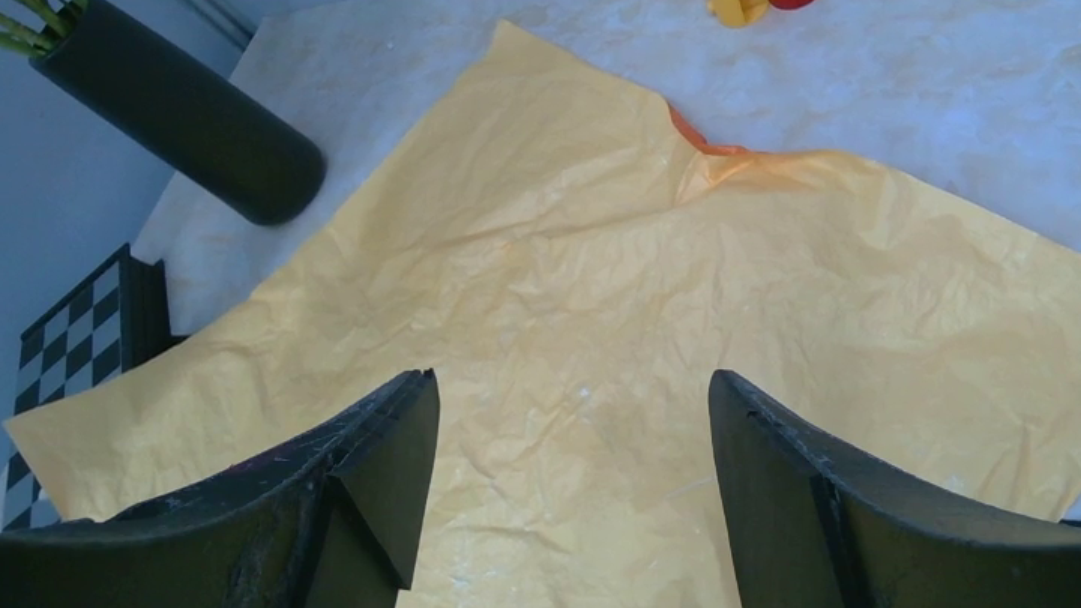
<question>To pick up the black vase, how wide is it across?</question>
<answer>3.2 inches.</answer>
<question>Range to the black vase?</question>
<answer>19.7 inches.</answer>
